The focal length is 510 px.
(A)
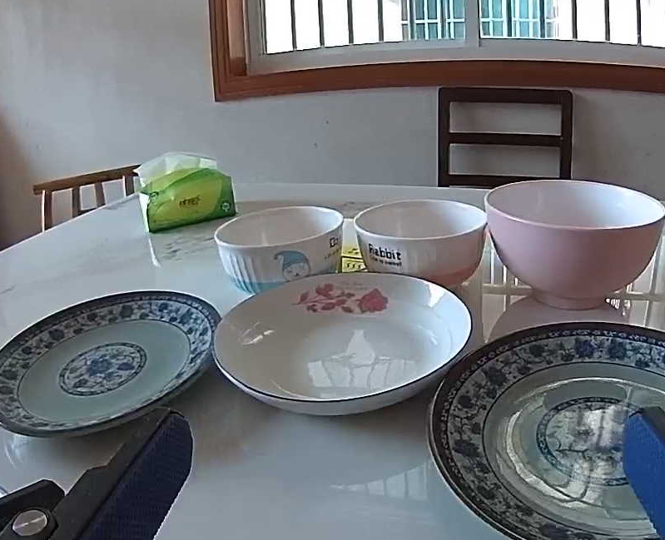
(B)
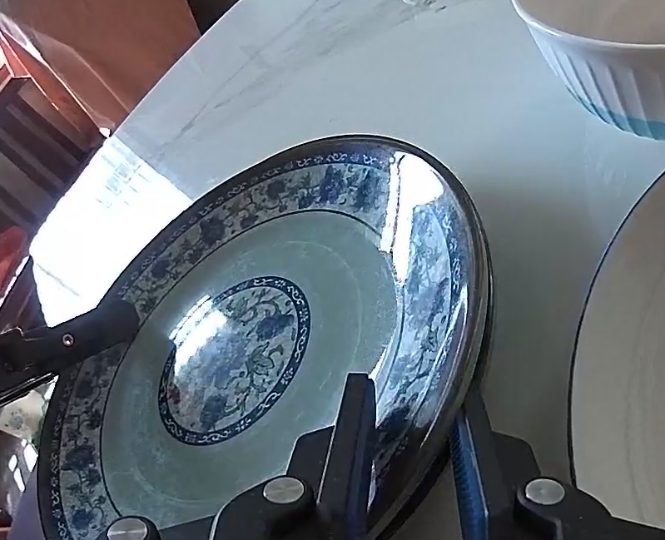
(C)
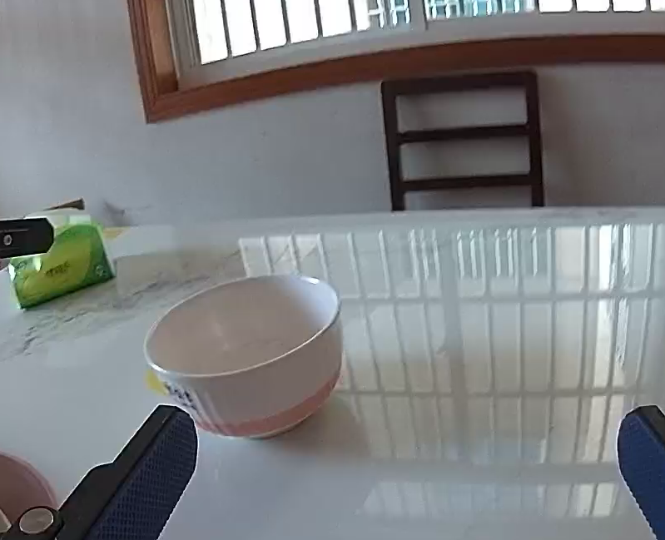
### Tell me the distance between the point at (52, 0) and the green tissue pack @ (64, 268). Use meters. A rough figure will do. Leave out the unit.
1.26

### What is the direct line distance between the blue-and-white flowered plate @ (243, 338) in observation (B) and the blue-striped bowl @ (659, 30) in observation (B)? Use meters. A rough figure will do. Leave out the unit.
0.21

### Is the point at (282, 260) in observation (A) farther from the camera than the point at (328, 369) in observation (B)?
yes

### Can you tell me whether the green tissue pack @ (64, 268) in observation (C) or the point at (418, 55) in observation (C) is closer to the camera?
green tissue pack @ (64, 268) in observation (C)

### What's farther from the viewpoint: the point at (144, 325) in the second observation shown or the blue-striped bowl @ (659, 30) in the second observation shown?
point at (144, 325) in the second observation shown

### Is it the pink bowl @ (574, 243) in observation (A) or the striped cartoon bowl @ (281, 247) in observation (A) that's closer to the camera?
pink bowl

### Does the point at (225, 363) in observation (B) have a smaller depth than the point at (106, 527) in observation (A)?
no

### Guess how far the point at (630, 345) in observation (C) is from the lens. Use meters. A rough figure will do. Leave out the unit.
0.28

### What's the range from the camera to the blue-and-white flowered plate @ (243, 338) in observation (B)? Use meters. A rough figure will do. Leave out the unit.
0.20

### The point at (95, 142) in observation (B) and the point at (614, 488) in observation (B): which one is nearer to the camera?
point at (614, 488) in observation (B)

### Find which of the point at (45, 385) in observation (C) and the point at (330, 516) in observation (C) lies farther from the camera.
point at (45, 385) in observation (C)

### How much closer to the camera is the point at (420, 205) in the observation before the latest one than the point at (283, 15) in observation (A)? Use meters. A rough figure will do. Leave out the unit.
1.37

